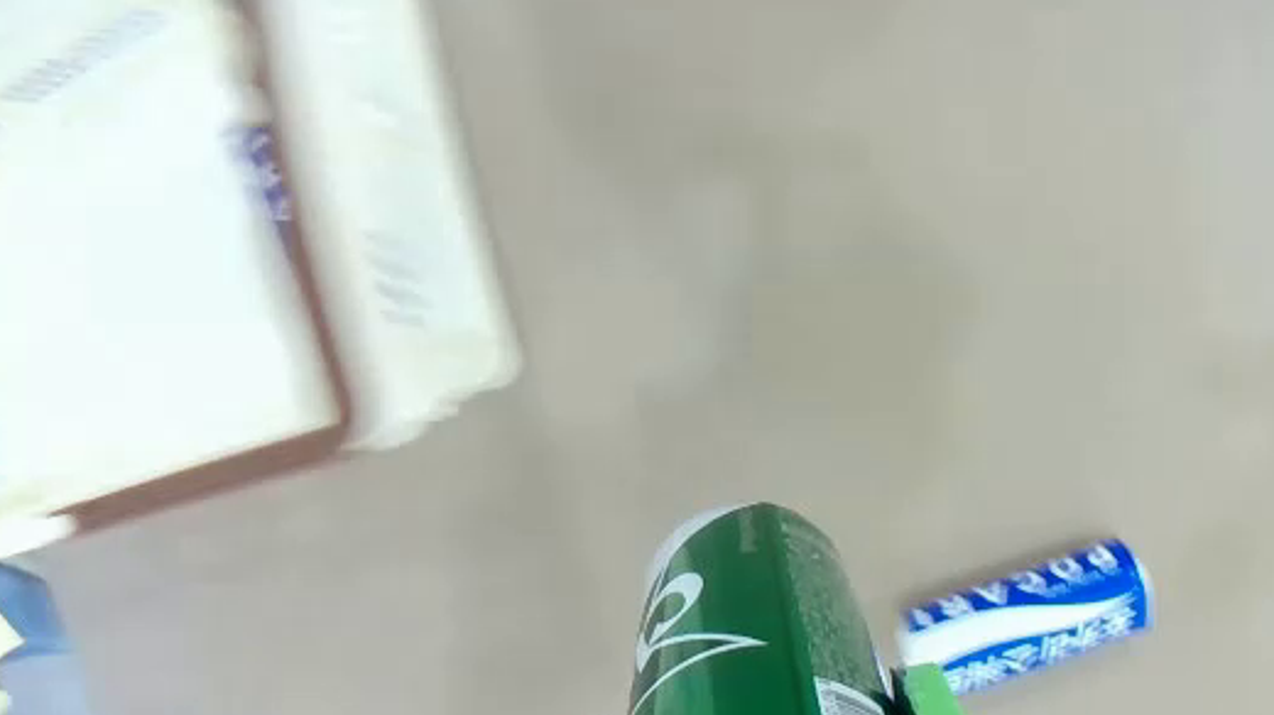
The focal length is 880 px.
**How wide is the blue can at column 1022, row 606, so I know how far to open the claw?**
about 54 mm

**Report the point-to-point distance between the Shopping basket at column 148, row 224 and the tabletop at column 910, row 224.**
about 431 mm

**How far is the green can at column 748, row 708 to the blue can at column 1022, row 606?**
about 359 mm

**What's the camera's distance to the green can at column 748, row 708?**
about 119 mm

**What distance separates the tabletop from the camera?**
about 429 mm

